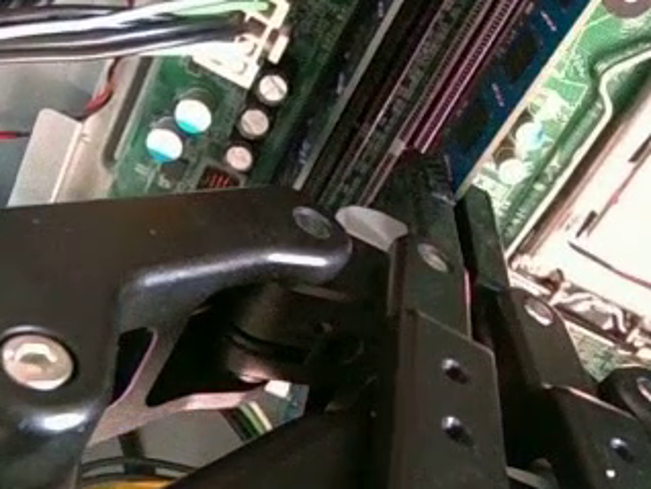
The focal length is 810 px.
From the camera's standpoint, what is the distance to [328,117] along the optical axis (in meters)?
0.168

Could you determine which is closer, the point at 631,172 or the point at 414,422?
the point at 414,422

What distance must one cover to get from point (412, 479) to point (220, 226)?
45 mm

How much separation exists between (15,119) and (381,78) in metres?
0.092

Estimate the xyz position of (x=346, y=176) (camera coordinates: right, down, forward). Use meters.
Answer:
(0.005, -0.015, 0.182)

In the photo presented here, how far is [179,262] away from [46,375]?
0.087ft

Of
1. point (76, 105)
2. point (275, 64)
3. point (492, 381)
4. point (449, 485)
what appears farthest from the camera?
point (76, 105)

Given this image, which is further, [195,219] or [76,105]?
[76,105]

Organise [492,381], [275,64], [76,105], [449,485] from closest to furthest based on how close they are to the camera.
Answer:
[449,485] → [492,381] → [275,64] → [76,105]

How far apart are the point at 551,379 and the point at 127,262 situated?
2.28 inches

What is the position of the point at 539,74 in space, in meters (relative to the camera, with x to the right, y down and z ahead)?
(0.041, -0.033, 0.155)

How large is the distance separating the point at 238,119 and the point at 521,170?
6.5 centimetres

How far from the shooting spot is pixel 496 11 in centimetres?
16.2

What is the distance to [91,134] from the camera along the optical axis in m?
0.198

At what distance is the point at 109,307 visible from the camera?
85 millimetres

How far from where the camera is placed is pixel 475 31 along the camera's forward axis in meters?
0.165

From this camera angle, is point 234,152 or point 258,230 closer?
point 258,230

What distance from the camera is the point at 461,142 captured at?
0.561 feet

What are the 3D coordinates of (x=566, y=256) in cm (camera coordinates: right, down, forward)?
(5.8, 0.3, 19.1)

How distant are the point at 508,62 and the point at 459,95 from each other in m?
0.013

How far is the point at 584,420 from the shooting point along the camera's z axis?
0.315 ft

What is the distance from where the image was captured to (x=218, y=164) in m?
0.183

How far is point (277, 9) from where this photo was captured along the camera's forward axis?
14.9 centimetres
